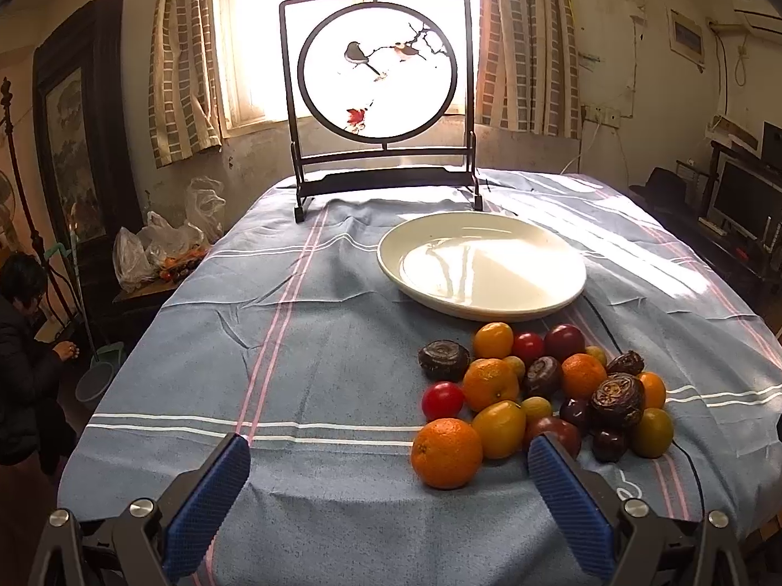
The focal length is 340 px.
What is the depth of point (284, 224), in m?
0.568
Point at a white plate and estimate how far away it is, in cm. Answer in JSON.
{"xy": [464, 264], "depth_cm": 42.0}
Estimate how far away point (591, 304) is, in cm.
34.3
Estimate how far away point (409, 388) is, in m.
0.280
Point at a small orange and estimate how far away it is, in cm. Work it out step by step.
Pixel: (446, 451)
Opposite edges: (410, 453), (482, 453)
Apparent span = 482 − 410 = 72 px
Actual span ≈ 4.4 cm
Distance from the camera = focal length × actual span / apparent span = 340 × 4.4 / 72 = 20.8 cm
